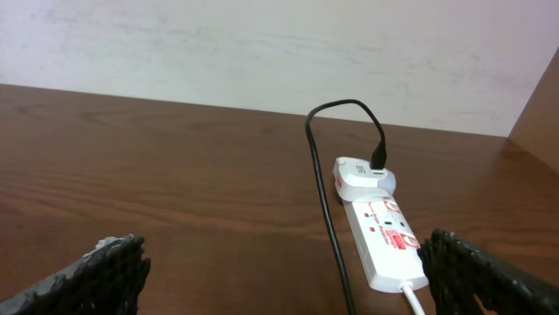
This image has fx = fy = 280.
The straight-line distance between the gripper tips and the white adapter at <387, 241> is 242 millimetres.
